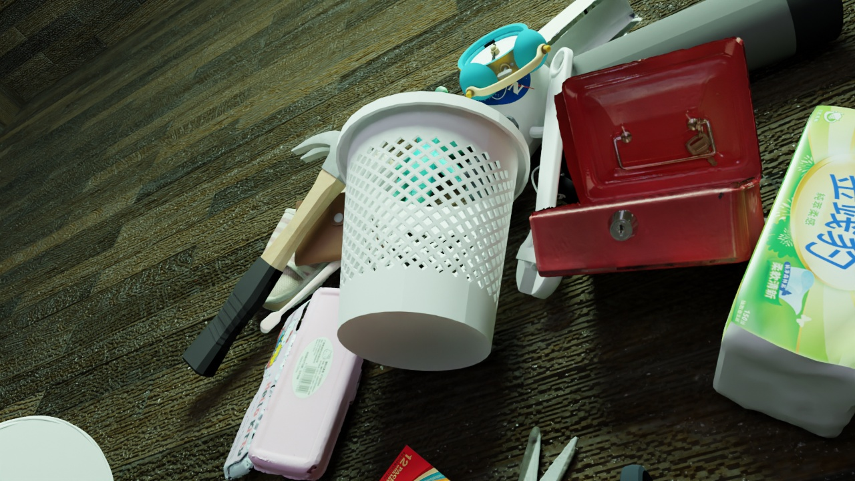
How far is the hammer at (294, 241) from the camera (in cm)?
72.4
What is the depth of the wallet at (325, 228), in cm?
73.8
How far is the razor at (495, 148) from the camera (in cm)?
65.3
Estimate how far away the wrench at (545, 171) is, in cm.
60.1
